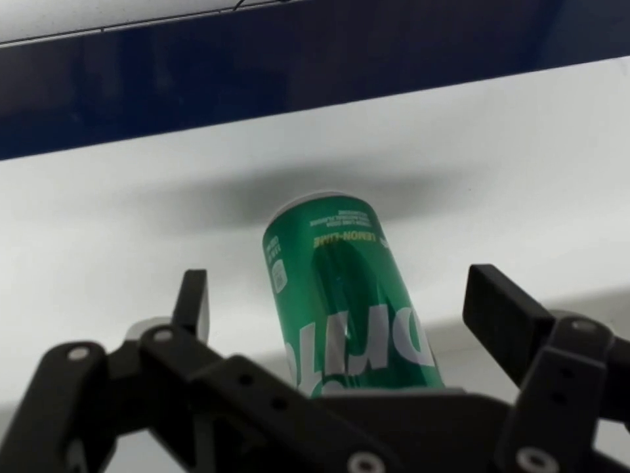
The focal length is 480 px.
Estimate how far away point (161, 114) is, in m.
0.183
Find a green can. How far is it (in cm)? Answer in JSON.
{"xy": [354, 337], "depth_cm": 17.5}
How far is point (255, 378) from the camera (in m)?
0.091
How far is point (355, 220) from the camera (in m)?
0.211
